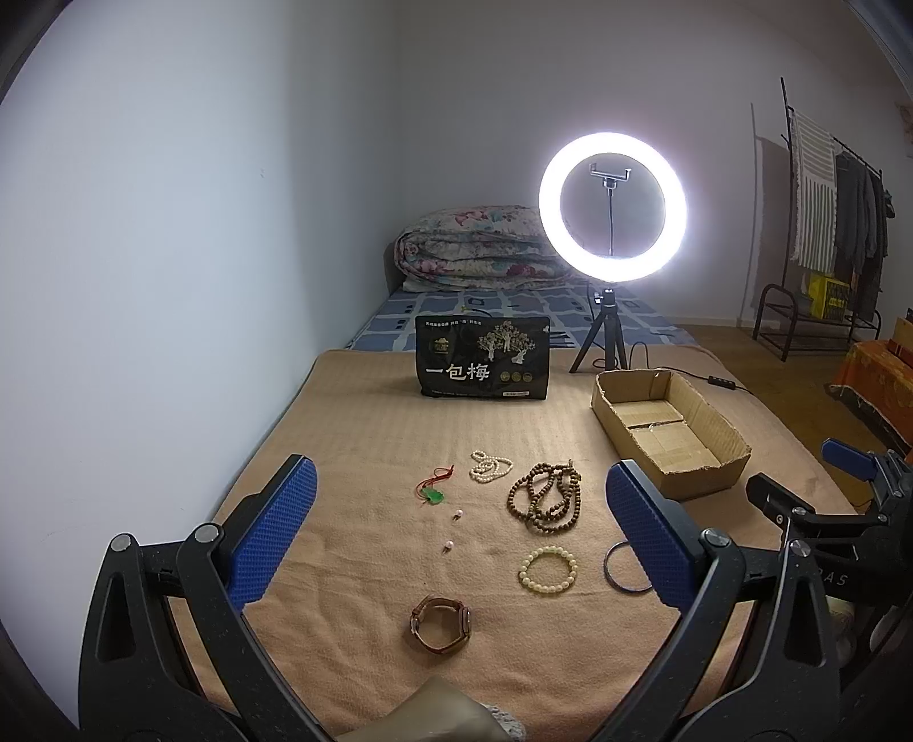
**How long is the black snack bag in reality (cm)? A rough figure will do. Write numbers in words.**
Twenty-three centimetres

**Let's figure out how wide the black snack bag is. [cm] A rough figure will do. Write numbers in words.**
Fourteen centimetres

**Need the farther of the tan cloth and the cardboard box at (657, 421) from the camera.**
The cardboard box

